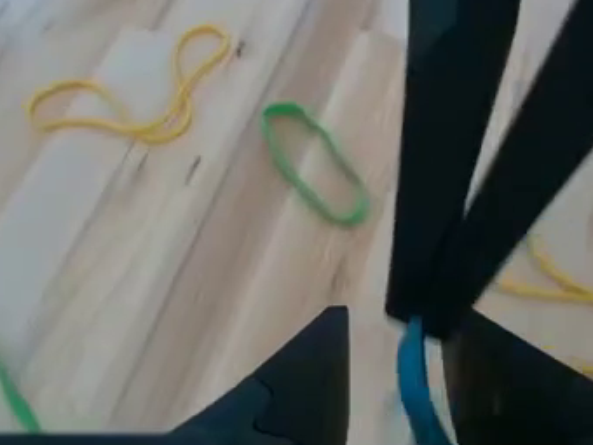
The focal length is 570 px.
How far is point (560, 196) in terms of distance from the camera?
242 millimetres

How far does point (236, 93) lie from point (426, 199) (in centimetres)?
23.2

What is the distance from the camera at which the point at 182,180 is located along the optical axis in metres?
0.276

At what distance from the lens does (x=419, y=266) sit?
8.1 cm

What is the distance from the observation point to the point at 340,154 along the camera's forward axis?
27.0 cm

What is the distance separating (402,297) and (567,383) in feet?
0.082

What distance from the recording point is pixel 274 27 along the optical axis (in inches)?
12.51

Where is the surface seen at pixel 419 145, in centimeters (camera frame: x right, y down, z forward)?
(1.8, -1.1, 8.0)

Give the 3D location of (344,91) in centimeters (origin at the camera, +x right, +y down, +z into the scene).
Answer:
(2.5, -6.7, 28.9)

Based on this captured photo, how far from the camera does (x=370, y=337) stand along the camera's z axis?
0.226 metres

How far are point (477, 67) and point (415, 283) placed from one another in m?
0.032

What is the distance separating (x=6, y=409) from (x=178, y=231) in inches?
3.89

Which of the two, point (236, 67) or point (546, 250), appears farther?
point (236, 67)

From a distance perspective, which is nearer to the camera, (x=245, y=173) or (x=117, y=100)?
(x=245, y=173)

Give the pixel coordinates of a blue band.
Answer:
(426, 419)

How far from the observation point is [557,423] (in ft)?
0.197

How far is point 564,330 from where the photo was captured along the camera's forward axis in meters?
0.215

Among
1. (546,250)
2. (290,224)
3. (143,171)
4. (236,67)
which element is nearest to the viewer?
(546,250)
